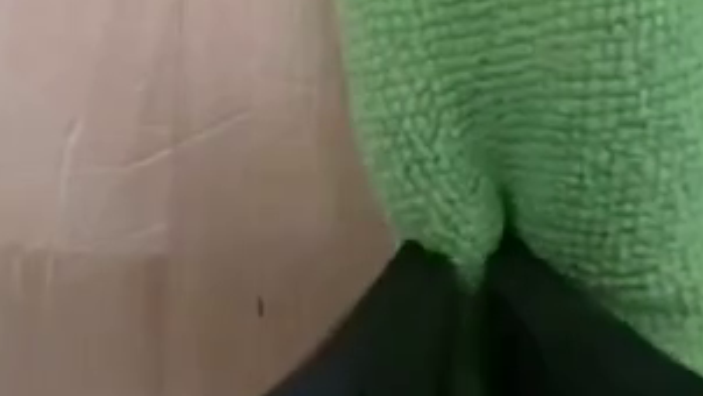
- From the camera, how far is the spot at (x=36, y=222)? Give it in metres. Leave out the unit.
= 0.106
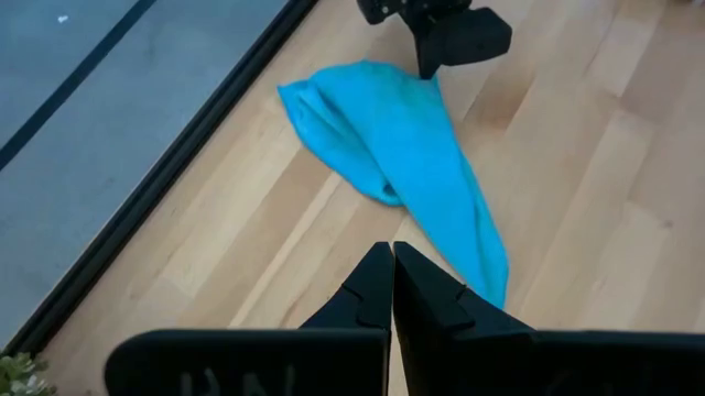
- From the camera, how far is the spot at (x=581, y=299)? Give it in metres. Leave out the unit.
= 0.337
